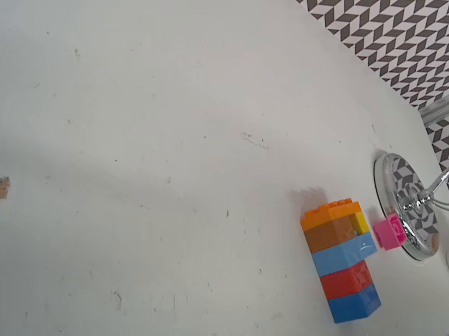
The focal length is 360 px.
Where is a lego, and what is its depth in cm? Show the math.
Location: (355, 306)
Edges: (332, 314), (378, 297)
Size in pixels = √((378 − 332)² + (314 − 297)²) = 49 px
True size ≈ 4.2 cm
Depth = focal length × true size ÷ size in pixels = 360 × 4.2 ÷ 49 = 30.9 cm
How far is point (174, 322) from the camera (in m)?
0.209
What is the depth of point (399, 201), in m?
0.489
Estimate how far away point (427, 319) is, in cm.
45.1
